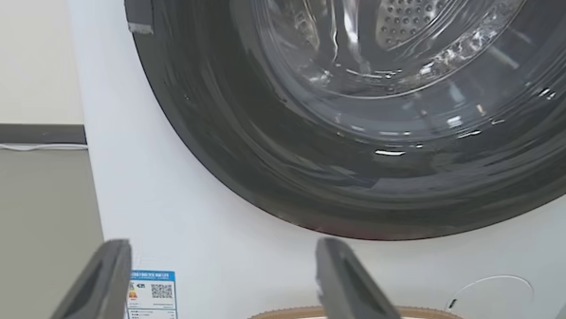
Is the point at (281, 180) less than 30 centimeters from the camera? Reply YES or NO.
NO.

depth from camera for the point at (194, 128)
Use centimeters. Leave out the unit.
42.9

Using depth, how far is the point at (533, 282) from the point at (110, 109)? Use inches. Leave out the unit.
22.9

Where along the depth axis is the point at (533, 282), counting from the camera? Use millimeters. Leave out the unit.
646

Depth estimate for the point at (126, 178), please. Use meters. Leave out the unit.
0.479

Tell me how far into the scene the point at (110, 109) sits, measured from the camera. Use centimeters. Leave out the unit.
43.0

